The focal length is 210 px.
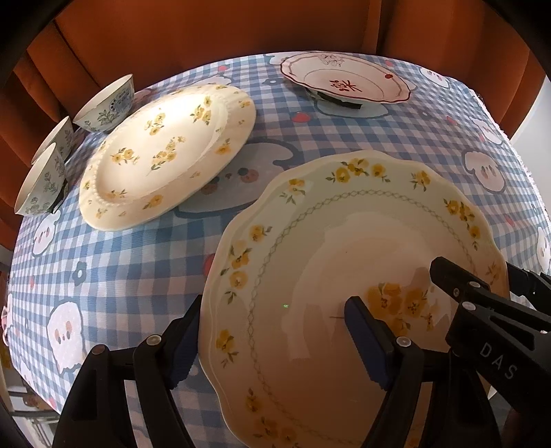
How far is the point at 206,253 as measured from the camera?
14.9 cm

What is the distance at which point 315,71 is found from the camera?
0.783ft

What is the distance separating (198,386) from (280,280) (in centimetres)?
9.5

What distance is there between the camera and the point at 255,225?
4.62 inches

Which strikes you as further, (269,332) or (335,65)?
(335,65)

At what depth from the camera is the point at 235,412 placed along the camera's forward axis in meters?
0.076

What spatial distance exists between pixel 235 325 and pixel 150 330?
80mm

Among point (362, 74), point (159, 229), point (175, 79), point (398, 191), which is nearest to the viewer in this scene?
point (398, 191)

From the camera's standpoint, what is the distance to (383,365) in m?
0.062

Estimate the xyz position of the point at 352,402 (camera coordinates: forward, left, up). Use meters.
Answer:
(0.097, -0.046, -0.100)

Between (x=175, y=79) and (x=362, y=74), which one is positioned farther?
(x=175, y=79)

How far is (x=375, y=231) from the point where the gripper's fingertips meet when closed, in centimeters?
8.0

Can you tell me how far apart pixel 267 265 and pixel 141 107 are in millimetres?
377

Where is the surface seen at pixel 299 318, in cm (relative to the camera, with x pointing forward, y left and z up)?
(12.0, -1.3, -4.6)

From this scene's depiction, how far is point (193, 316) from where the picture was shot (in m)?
0.090

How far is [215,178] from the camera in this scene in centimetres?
17.6

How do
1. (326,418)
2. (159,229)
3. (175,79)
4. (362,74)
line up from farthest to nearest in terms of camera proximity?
(175,79) > (362,74) > (159,229) > (326,418)

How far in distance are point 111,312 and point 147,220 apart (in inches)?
3.62

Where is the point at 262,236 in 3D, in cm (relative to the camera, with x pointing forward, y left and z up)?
(12.0, 0.8, 0.2)

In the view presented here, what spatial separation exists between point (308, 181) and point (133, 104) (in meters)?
0.406

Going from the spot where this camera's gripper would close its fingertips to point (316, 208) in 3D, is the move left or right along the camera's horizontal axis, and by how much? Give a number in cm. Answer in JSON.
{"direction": "right", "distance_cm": 2.5}

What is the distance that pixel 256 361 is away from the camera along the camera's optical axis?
10.4 centimetres

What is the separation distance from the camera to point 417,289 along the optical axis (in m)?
0.120

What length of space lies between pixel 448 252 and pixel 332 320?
4.09 inches

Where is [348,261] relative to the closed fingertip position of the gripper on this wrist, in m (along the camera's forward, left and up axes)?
(0.001, -0.046, 0.022)

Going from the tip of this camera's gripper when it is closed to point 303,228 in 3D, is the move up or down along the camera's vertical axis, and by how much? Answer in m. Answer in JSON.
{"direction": "up", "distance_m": 0.043}

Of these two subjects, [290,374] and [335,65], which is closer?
[290,374]
